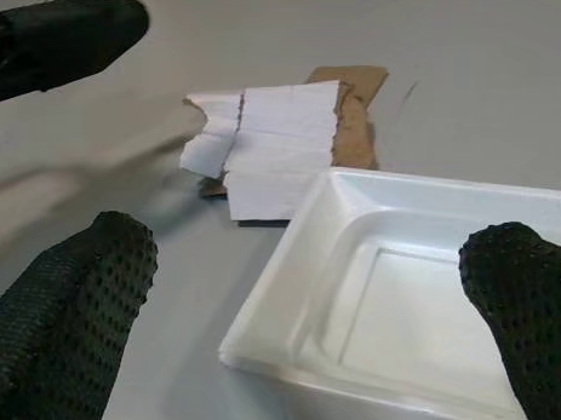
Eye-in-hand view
Query: Would you say point 339,316 or point 142,167 is farther from the camera?
Result: point 142,167
Query: Looking at this photo, what's the depth of point 78,309 in millimeters? Leave out the unit.
Result: 70
Query: How far do you reckon point 339,316 is from point 528,339 in millimeters? Leave out the unit.
Result: 117
Query: need distance point 137,13 to point 234,335
In millimeters, please. Leave out the unit.
Result: 151
Query: Less than 40mm from the camera: is that where point 528,339 is? (yes/no)
Result: no
Query: What's the camera depth reading for point 234,335 in millimeters? Leave out the unit.
Result: 162
Query: Tell me how far into the scene point 137,13 sits, measured from the camera. In millimeters, please. Leave out the unit.
Result: 219
